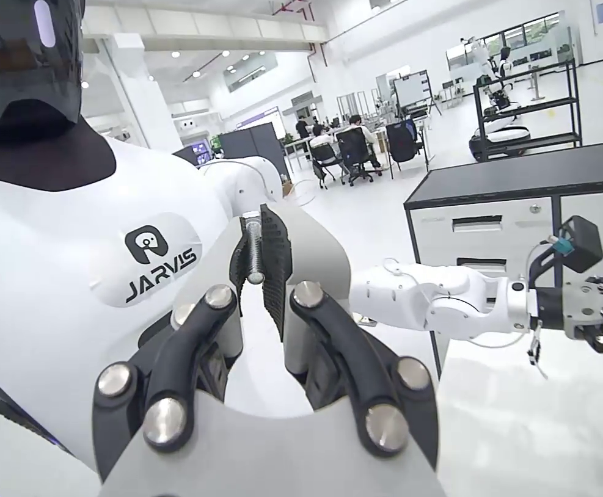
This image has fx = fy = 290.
Ranking the surface at (294, 332) and the surface at (511, 212) by depth, the farther comes out as the surface at (511, 212).
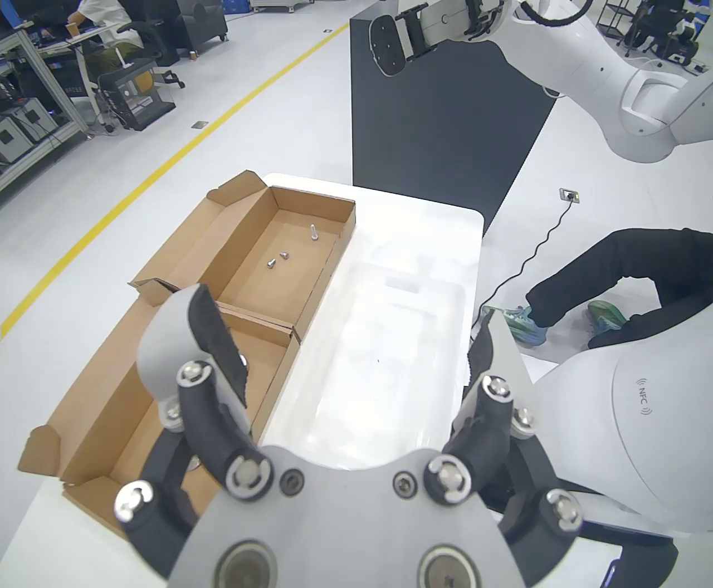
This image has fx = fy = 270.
Ranking the surface at (549, 340) and the surface at (105, 491) by depth, the farther comes out as the surface at (549, 340).
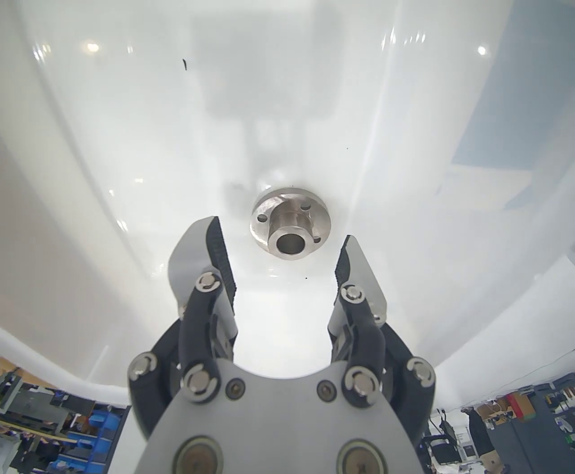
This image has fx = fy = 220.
Ranking the surface at (294, 47) and the surface at (387, 232) by depth, the farther comes out as the surface at (387, 232).
